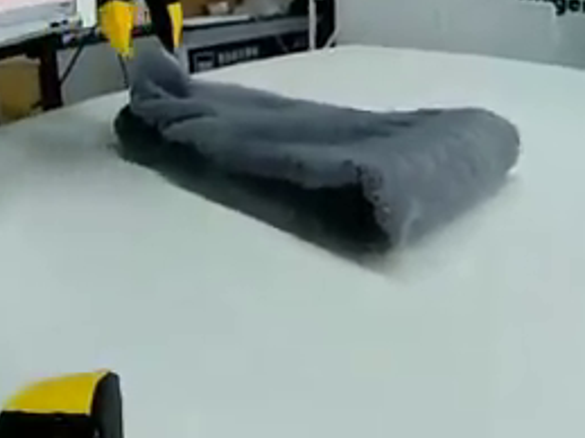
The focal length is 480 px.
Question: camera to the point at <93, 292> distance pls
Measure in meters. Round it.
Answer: 0.25

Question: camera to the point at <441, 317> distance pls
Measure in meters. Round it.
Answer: 0.21

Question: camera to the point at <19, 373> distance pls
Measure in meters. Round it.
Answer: 0.19

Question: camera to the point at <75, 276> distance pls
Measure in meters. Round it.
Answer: 0.26

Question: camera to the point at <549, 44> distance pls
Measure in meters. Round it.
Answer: 2.06

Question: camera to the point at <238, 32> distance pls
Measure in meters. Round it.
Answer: 2.37

